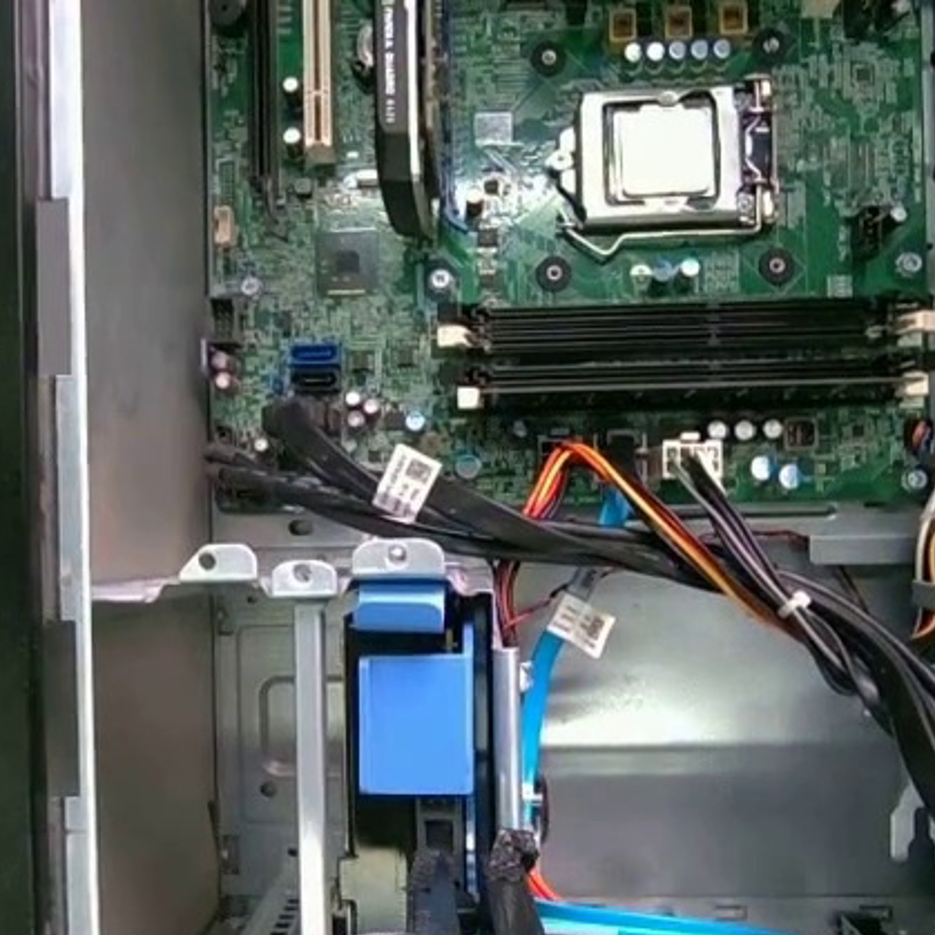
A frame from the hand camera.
Q1. Which side edge, left or right, could the CPU socket reach only after the longer sideways trip?
[A] left
[B] right
A1. A

Q2. Is the pixel column number of the CPU socket lower than that of the image's centre column?
[A] no
[B] yes
A2. A

